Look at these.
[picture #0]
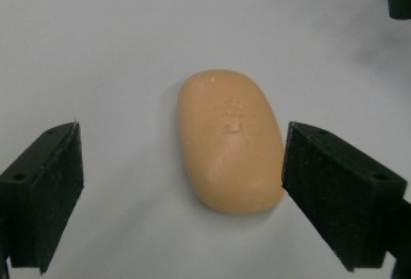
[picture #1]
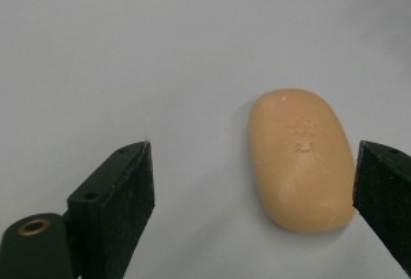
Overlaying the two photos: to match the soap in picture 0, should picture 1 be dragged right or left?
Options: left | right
left
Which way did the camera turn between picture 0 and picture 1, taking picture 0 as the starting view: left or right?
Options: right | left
left
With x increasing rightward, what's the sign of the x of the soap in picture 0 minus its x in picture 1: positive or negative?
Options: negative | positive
negative
